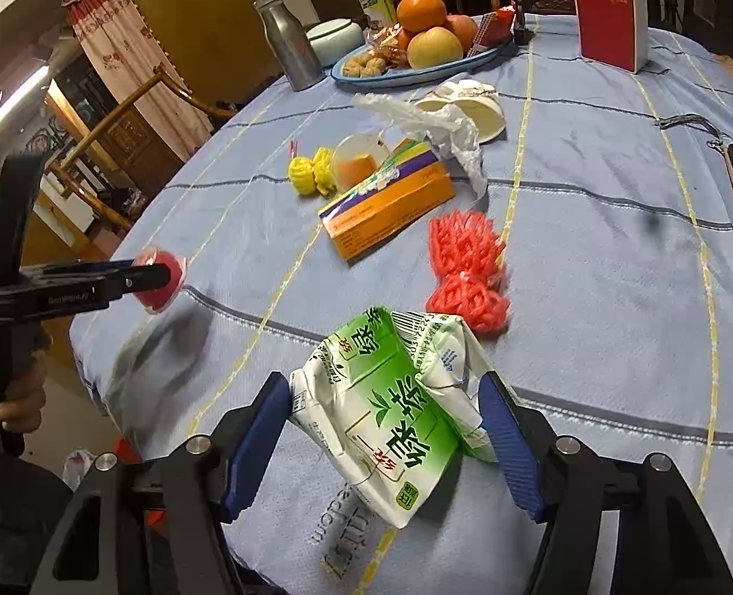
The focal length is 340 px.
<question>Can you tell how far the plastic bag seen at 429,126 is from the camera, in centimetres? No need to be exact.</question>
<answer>23 centimetres</answer>
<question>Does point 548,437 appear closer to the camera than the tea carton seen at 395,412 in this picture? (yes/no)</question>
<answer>yes</answer>
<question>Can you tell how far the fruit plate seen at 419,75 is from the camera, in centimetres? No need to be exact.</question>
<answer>39 centimetres</answer>
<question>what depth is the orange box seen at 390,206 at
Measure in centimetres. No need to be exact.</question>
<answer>24 centimetres</answer>
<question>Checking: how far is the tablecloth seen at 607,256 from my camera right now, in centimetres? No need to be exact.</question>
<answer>18 centimetres</answer>
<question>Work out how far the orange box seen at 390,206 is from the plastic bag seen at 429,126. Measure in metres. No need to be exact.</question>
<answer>0.07 metres</answer>
